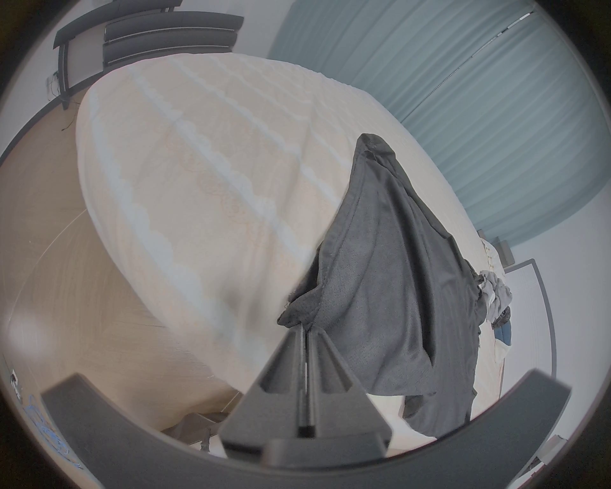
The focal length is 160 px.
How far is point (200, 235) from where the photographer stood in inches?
3.74

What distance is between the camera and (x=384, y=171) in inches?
8.89

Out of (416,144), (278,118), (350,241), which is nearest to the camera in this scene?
(350,241)

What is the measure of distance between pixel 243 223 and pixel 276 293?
0.053 m

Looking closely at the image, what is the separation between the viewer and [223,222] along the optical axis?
105 millimetres

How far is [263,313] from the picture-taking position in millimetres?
97

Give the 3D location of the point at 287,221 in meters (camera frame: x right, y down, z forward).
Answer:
(-0.014, -0.018, 0.129)

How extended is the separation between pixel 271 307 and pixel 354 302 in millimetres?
70

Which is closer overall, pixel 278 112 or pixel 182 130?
pixel 182 130

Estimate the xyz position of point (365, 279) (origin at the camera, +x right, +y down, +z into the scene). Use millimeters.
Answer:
(57, 33, 148)

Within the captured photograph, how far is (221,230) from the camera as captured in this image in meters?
0.103

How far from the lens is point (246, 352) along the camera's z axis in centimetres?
8.7

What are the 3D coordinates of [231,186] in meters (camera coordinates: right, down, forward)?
(-0.056, -0.044, 0.116)

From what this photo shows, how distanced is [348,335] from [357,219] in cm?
11.1

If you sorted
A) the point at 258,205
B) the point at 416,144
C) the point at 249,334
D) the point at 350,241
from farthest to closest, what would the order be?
the point at 416,144
the point at 350,241
the point at 258,205
the point at 249,334

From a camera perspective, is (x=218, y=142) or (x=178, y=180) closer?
(x=178, y=180)

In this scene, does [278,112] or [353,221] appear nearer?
[353,221]

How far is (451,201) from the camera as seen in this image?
0.631 m

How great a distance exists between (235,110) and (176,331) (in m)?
0.221

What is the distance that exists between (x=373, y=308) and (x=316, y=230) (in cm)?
8.8

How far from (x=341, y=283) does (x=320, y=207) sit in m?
0.070

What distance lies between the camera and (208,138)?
0.120 meters

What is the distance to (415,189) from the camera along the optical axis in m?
0.329
